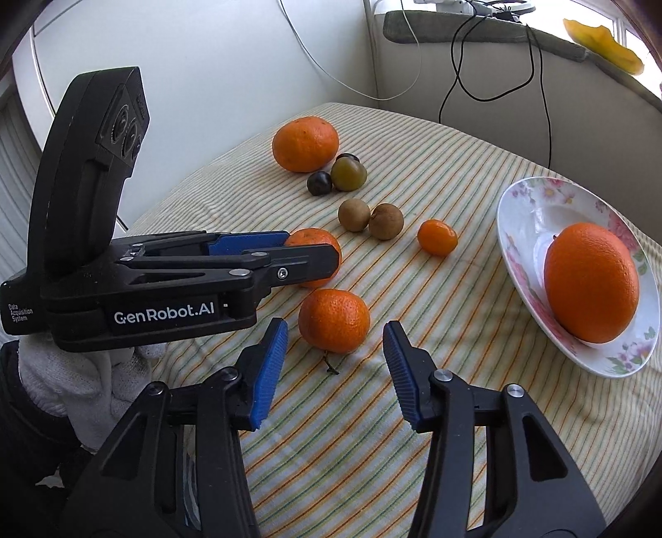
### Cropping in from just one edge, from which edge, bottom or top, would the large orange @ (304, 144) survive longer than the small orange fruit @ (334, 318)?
Bottom.

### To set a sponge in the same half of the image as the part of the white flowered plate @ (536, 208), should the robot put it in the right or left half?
Right.

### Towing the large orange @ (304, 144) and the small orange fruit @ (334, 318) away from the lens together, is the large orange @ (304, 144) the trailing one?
No.

